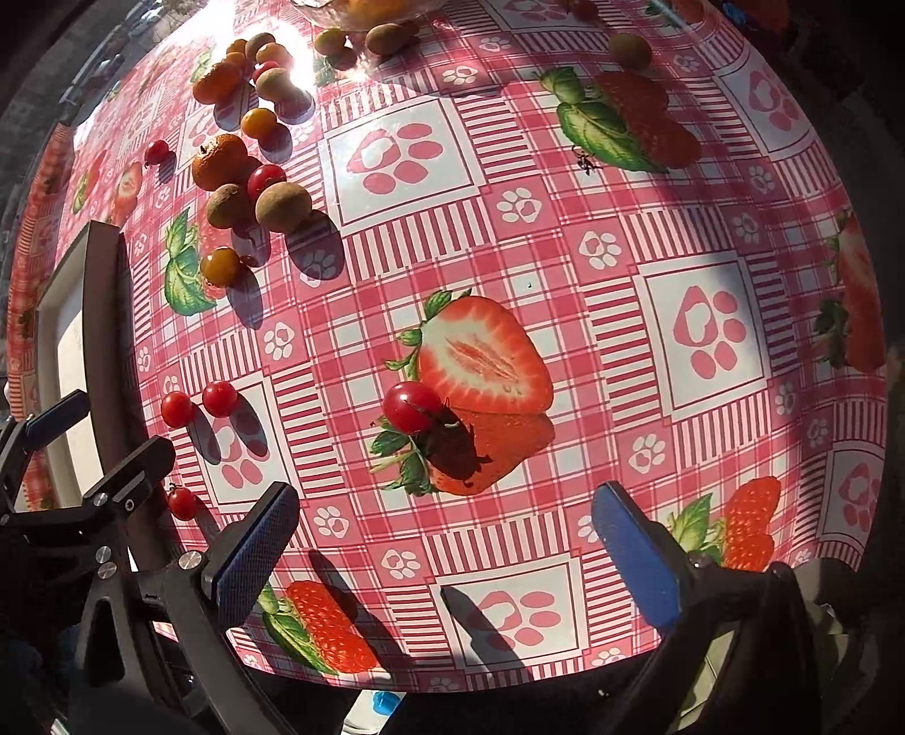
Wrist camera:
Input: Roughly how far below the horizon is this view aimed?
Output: 83 deg
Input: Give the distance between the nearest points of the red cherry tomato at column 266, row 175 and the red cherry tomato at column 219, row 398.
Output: 95 millimeters
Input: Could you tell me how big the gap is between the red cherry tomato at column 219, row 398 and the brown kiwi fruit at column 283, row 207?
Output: 78 millimeters
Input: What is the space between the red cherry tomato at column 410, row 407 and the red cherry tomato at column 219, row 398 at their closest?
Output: 83 millimeters
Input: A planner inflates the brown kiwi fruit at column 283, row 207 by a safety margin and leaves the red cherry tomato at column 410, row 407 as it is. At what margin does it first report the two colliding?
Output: 89 millimeters
